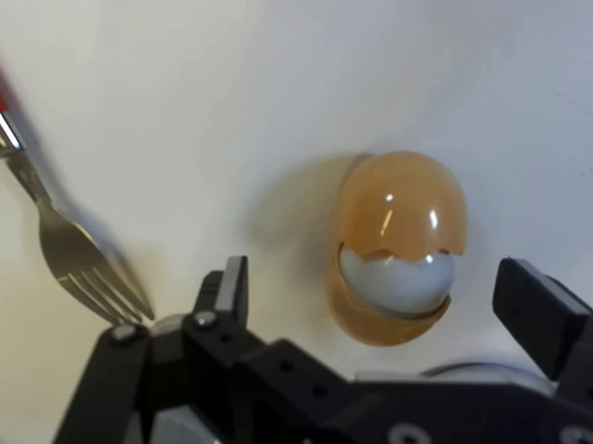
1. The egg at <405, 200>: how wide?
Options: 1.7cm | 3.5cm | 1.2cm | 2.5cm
3.5cm
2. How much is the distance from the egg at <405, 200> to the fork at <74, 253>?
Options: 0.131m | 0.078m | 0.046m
0.131m
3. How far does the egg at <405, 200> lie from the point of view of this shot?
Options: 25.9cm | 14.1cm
14.1cm
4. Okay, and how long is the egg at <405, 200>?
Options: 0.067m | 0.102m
0.067m
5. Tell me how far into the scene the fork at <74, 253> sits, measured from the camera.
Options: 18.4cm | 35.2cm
18.4cm
